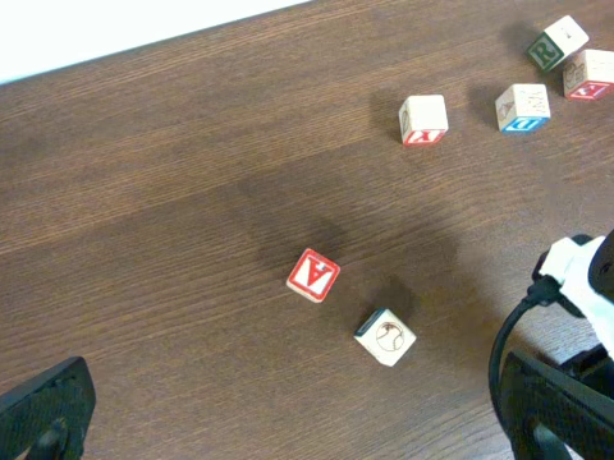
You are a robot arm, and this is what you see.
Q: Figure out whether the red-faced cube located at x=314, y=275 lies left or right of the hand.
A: right
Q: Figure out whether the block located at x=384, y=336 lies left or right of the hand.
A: right
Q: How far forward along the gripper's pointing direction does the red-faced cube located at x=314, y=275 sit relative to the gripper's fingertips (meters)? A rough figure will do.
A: 0.19 m
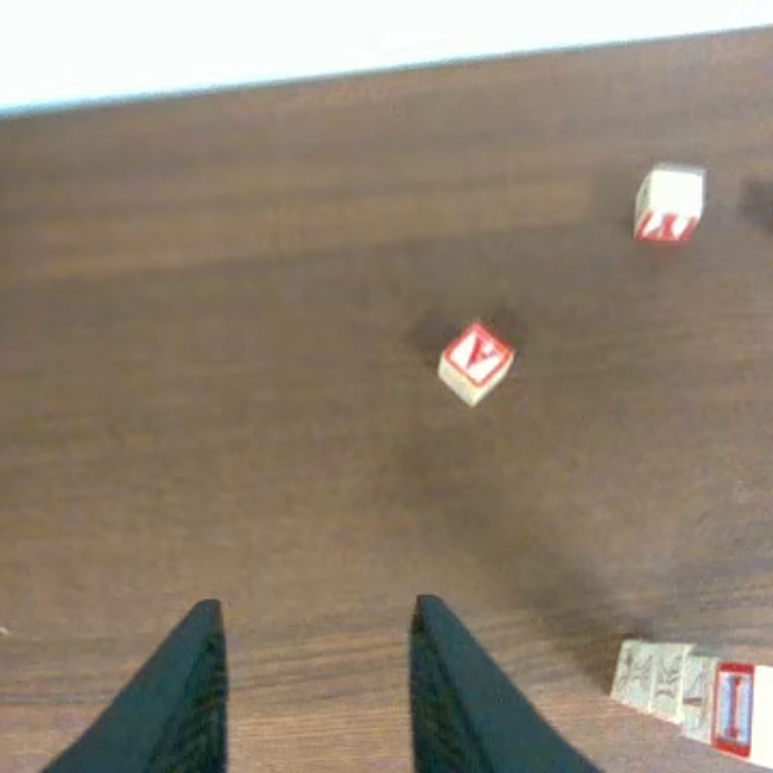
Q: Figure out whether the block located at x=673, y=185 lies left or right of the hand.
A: right
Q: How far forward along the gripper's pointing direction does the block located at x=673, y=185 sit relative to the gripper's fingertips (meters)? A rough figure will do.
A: 0.37 m
